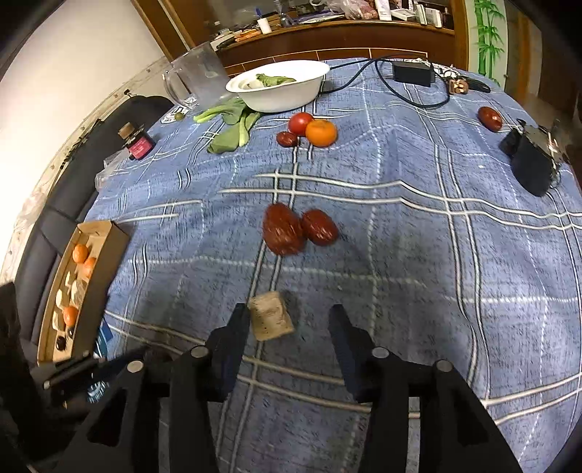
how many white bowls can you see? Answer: There is one white bowl.
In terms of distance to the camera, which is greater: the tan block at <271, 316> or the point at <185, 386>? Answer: The tan block at <271, 316>
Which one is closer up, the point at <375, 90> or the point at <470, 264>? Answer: The point at <470, 264>
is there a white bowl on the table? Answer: Yes, near the far edge.
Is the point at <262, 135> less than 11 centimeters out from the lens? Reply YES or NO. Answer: NO
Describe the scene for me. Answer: A table covered with a blue patterned cloth has a few reddish-brown and orange round items scattered on it, plus a white bowl with something green and some leaves beside it. Dark gripper fingers reach in from the bottom around a small tan piece. A box of assorted items sits at the left, and there are wooden furniture and a window area behind.
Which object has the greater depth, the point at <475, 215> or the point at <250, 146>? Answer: The point at <250, 146>
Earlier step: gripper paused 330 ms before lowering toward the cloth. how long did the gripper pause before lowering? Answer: 330 ms
